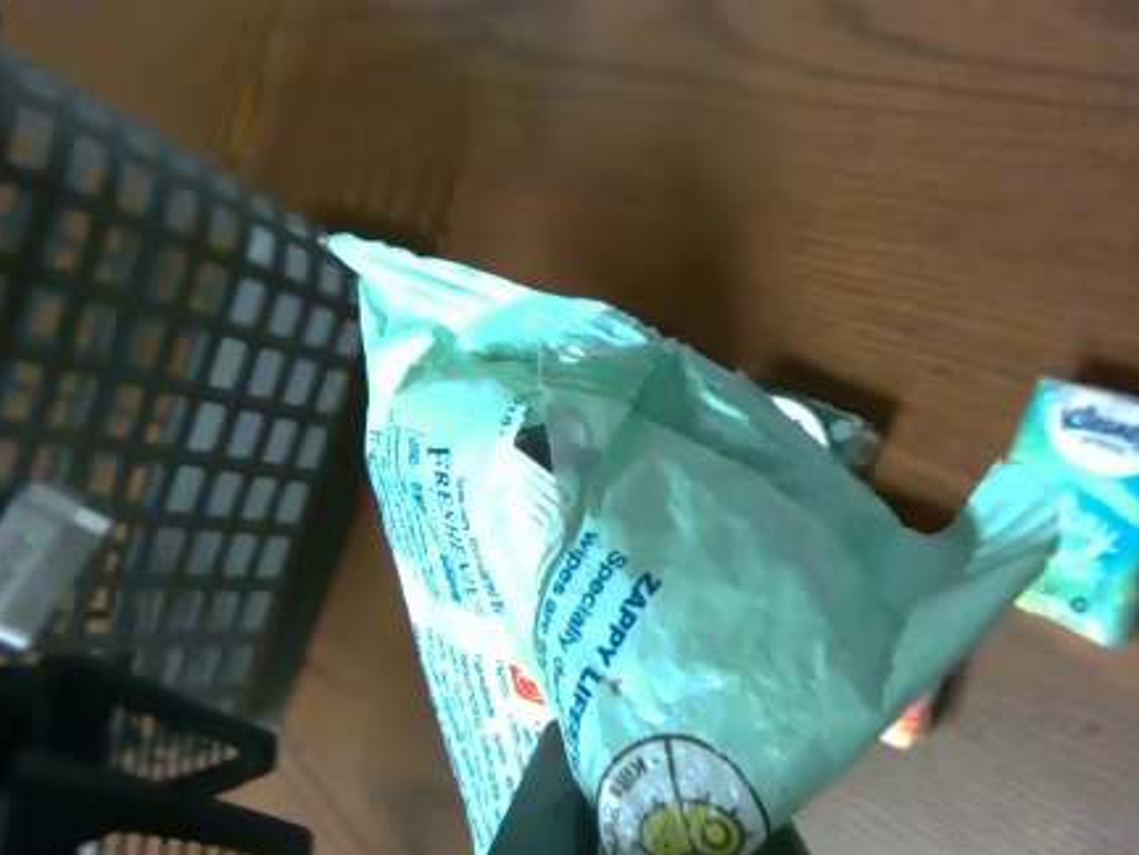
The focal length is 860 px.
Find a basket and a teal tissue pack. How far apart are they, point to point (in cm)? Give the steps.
Basket: pixel (122, 397), depth ≈ 42.4 cm
Teal tissue pack: pixel (1111, 502), depth ≈ 26.0 cm
Difference in the image plane ≈ 40.0 cm
Depth difference = 42.4 - 26.0 = 16.4 cm
Distance = √(difference in the image plane² + depth difference²) = √(40.0² + 16.4²) = 43.2 cm
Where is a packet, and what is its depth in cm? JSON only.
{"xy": [649, 608], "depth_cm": 7.5}
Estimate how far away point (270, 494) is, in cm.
50.5
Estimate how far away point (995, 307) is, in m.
0.32
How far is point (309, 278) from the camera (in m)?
0.48
